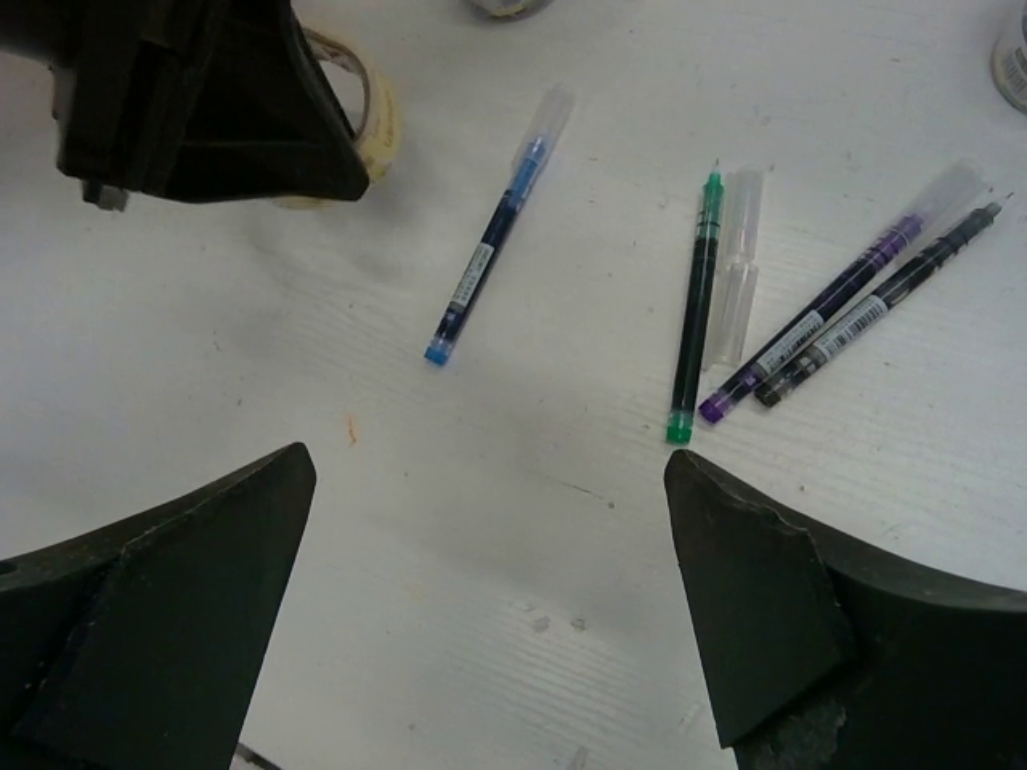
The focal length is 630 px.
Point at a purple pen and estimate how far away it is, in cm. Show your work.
Location: (960, 183)
Endpoints: (705, 420), (976, 169)
Size in pixels = √((976 − 705)² + (420 − 169)²) = 369 px
Real size ≈ 14.7 cm
Depth = focal length × real size ÷ size in pixels = 630 × 14.7 ÷ 369 = 25.1 cm
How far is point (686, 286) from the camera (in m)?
0.266
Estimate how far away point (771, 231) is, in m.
0.262
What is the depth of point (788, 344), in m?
0.243
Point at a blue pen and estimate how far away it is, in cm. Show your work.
Location: (551, 119)
Endpoints: (430, 361), (565, 90)
Size in pixels = √((565 − 430)² + (361 − 90)²) = 303 px
Real size ≈ 14.5 cm
Depth = focal length × real size ÷ size in pixels = 630 × 14.5 ÷ 303 = 30.1 cm
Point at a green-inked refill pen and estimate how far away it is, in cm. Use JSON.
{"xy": [708, 233], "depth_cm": 26.0}
